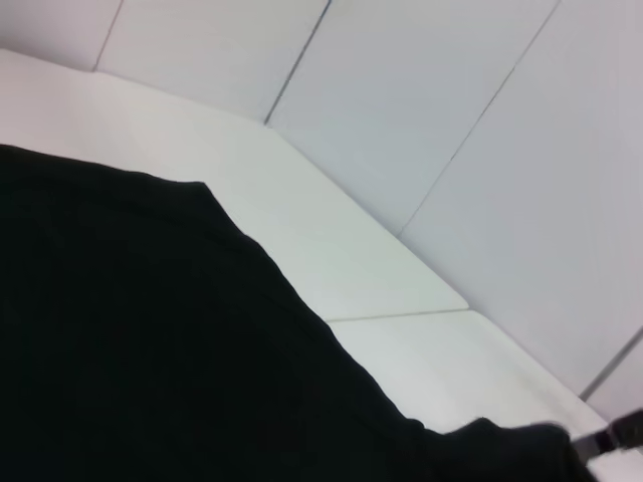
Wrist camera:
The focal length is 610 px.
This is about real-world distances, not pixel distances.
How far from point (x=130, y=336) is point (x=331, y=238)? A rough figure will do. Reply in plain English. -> Straight line: 46 cm.
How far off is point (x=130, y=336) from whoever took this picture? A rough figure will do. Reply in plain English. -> Somewhere near 46 cm.
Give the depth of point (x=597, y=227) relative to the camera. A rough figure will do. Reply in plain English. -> Looks like 86 cm.
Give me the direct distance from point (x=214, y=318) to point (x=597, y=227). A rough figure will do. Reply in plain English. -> Estimated: 58 cm.
